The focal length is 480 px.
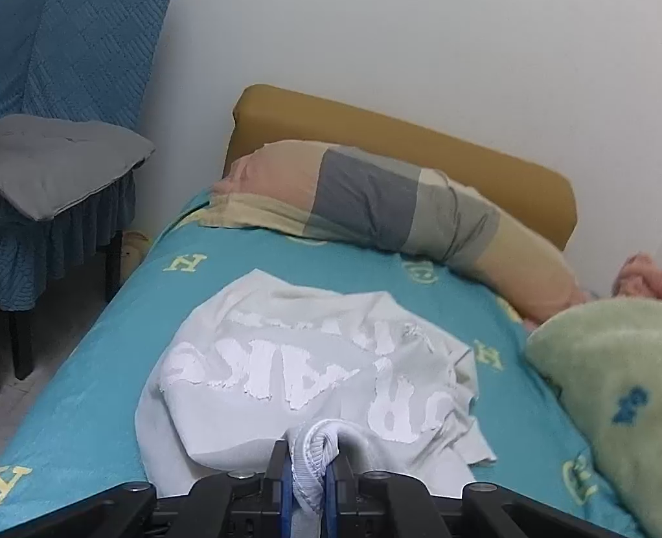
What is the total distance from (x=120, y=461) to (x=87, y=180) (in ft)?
2.041

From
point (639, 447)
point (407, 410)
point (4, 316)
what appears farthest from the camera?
point (4, 316)

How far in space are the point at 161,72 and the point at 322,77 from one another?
407 mm

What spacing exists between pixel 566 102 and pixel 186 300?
105.5cm

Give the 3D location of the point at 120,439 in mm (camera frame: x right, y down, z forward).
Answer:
(-160, 126, 325)

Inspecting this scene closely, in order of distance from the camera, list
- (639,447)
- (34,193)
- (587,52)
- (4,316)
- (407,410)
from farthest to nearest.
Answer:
1. (587,52)
2. (4,316)
3. (34,193)
4. (639,447)
5. (407,410)

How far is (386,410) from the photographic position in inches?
13.32

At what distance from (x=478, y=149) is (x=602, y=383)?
0.739 m

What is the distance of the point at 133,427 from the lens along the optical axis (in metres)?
0.336

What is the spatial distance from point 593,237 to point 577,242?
52 mm

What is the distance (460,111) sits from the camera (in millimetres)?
1118

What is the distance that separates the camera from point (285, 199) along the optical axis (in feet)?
2.402

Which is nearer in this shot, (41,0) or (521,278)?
(521,278)

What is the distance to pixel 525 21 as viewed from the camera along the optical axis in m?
1.014

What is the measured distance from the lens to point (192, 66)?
3.634 feet

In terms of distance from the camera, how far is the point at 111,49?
0.901 m

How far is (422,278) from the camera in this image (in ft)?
2.431

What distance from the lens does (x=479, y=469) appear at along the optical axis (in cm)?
39.7

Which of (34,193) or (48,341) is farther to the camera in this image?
(48,341)

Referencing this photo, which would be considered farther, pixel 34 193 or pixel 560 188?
pixel 560 188

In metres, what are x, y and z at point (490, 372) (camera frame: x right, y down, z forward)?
(0.197, 0.122, 0.561)

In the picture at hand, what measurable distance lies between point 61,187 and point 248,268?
0.377m

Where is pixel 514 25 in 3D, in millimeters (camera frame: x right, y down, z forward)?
(449, -612, 1022)
